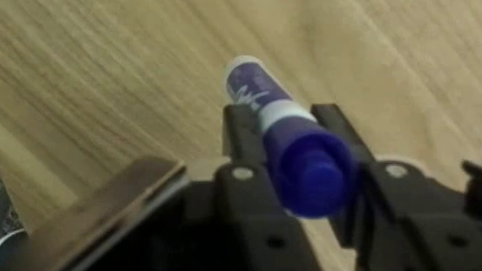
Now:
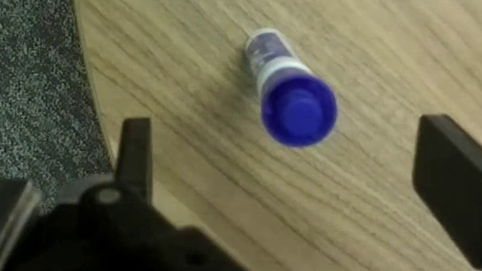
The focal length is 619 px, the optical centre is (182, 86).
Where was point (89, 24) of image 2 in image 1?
out of view
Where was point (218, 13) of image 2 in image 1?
[63, 16]
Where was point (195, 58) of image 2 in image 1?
[45, 48]
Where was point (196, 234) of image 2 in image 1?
on the gripper
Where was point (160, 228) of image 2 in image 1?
on the gripper
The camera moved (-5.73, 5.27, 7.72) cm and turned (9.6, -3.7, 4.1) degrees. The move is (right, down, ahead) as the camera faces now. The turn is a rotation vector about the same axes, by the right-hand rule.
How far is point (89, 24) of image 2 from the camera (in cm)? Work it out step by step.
In image 1: out of view, so can't triangulate
Depth ~ 26.5 cm
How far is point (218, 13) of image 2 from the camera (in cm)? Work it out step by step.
In image 1: (63, 16)
Lens distortion: small
Without the rotation = (63, 16) rotated by (-9.6, 3.7, -4.1) degrees = (103, 127)
Shift in x = 103 - 218 = -115 px
Pixels from centre = 103 - 182 = -79 px
Depth = (focal length * move right - pixels from centre * move ahead) / shift = (619 * (-5.73) - (-79) * 7.72) / (-115) = (-3546.87 - (-609.88)) / (-115) = -2936.99 / (-115) = 25.5 cm
